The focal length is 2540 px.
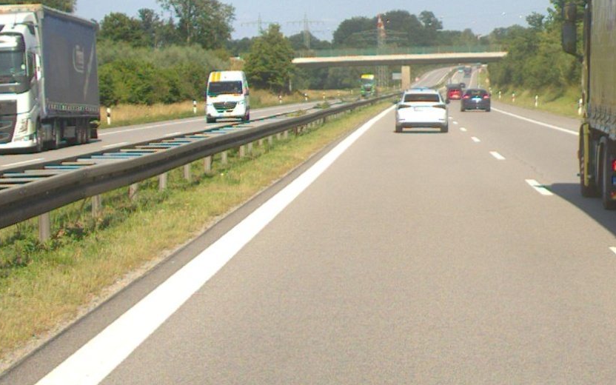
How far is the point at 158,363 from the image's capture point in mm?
13984

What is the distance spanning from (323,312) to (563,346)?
8.87ft

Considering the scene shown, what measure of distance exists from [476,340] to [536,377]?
6.10 feet

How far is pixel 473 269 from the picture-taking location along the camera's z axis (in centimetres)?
2109

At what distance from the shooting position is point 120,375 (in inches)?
529

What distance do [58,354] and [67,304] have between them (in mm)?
2635

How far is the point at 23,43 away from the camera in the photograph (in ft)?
229

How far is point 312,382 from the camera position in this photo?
13.1 m

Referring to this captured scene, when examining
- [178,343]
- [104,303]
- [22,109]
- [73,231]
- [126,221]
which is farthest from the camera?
[22,109]

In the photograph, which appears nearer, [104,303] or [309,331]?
[309,331]

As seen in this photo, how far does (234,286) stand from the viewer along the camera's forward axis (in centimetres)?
1948

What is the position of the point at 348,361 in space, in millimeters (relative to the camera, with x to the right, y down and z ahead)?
(223, 928, 14085)

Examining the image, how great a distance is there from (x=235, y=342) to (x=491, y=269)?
624 cm

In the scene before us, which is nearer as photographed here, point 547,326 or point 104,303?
point 547,326

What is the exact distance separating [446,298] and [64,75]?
174 ft

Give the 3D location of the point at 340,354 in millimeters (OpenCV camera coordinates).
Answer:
(188, 924, 14627)

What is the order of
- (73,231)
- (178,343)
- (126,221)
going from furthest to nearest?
(126,221) > (73,231) > (178,343)

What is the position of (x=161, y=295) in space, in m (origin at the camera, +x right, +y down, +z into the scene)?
(-1.06, 0.74, 18.53)

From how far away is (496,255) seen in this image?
891 inches

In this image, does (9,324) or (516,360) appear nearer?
(516,360)

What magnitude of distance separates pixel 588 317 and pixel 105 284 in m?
4.08

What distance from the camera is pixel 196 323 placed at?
53.7ft

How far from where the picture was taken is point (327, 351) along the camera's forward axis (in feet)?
48.1
